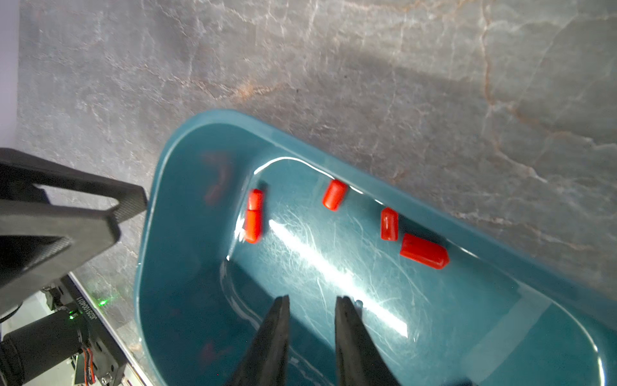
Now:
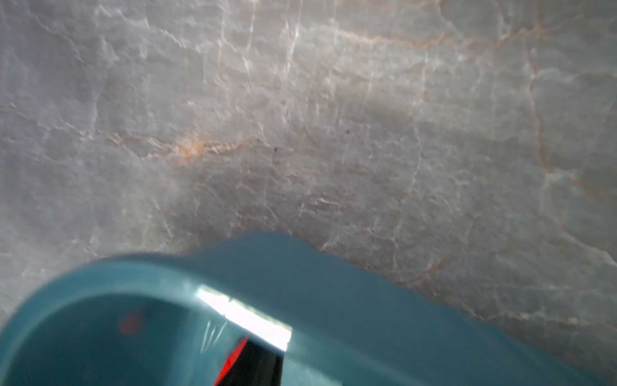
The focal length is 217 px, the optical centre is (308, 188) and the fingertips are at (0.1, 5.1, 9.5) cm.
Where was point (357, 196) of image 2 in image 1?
[349, 123]
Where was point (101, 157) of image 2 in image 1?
[192, 98]
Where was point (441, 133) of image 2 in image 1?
[411, 75]
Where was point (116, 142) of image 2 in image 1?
[202, 88]
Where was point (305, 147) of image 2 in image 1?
[316, 88]
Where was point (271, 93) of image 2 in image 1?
[297, 50]
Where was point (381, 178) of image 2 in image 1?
[366, 110]
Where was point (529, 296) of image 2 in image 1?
[467, 200]
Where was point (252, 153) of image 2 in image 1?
[282, 94]
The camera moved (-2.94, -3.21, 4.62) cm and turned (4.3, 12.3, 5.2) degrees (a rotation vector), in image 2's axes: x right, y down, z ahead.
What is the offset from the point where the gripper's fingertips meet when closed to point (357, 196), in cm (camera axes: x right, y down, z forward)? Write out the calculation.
Same point in image 1: (349, 123)
Lens distortion: small
Without the rotation = (349, 123) rotated by (-4.3, -12.3, -5.2) degrees = (297, 140)
Disparity in x = 297 − 357 = -60 px
Pixels from centre = 297 − 308 = -11 px
Depth = (focal length × move right − pixels from centre × move ahead) ÷ disparity = (217 × (-2.94) − (-11) × 4.62) ÷ (-60) = (-637.98 − (-50.82)) ÷ (-60) = -587.16 ÷ (-60) = 9.8 cm
Right of the camera = (x − centre x) × depth ÷ focal length = (357 − 308) × 9.8 ÷ 217 = 2.2 cm
Down from the camera = (y − centre y) × depth ÷ focal length = (196 − 188) × 9.8 ÷ 217 = 0.4 cm
From the fingertips = (right, down, depth) − fingertips = (2.2, 0.4, 9.8) − (0.1, 5.1, 9.5) = (2.1, -4.7, 0.3) cm
If I closed now, would that point be between the fingertips? no
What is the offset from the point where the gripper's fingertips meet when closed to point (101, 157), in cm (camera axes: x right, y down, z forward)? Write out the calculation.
Same point in image 1: (192, 98)
Lens distortion: small, but non-square pixels can throw off triangulation
Estimated depth ≈ 11.8 cm
Right of the camera = (x − centre x) × depth ÷ focal length = (101 − 308) × 11.8 ÷ 217 = -11.3 cm
Down from the camera = (y − centre y) × depth ÷ focal length = (157 − 188) × 11.8 ÷ 217 = -1.7 cm
From the fingertips = (right, down, depth) − fingertips = (-11.3, -1.7, 11.8) − (0.1, 5.1, 9.5) = (-11.4, -6.8, 2.3) cm
If I closed now, would that point be between the fingertips? no
